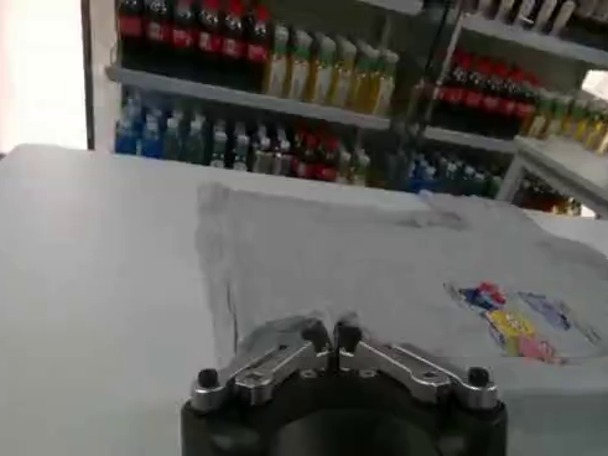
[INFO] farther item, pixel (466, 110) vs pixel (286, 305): pixel (466, 110)
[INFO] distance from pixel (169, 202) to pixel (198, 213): 39 mm
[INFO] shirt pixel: (429, 279)
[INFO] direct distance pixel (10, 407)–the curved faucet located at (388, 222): not in frame
